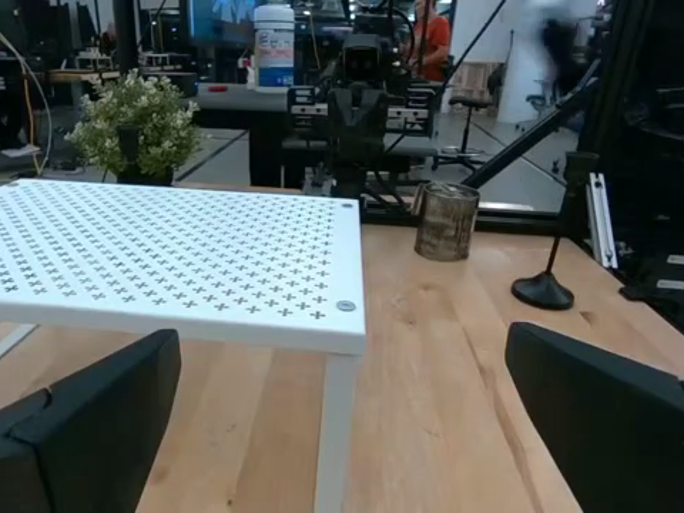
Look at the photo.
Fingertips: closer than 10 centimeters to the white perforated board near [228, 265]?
No.
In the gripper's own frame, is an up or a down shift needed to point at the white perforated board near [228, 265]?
Down.
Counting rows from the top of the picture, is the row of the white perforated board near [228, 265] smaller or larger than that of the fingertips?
Smaller.
